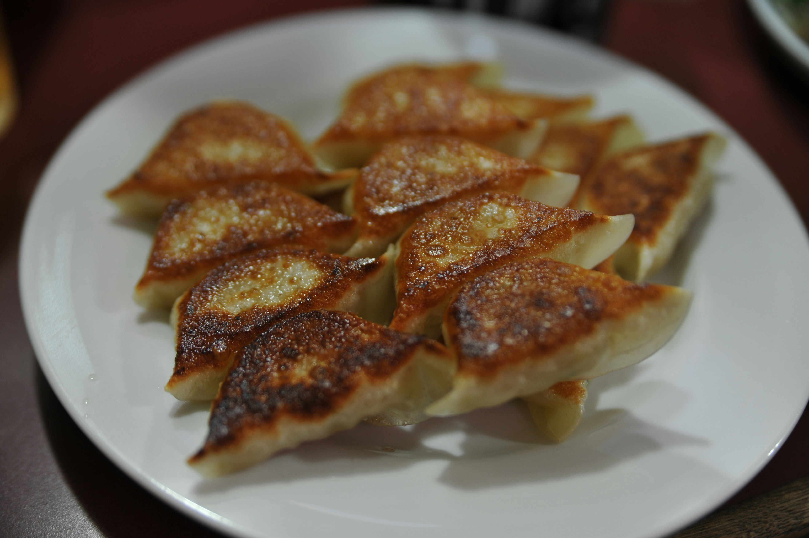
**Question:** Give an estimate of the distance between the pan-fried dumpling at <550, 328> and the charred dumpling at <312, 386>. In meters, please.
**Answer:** Approximately 0.069 m.

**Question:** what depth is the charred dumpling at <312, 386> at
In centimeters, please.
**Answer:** Approximately 22.5 cm.

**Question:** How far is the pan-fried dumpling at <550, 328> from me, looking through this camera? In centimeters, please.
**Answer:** Approximately 22.4 cm.

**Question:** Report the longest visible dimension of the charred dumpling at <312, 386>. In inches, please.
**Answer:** Approximately 3.1 in.

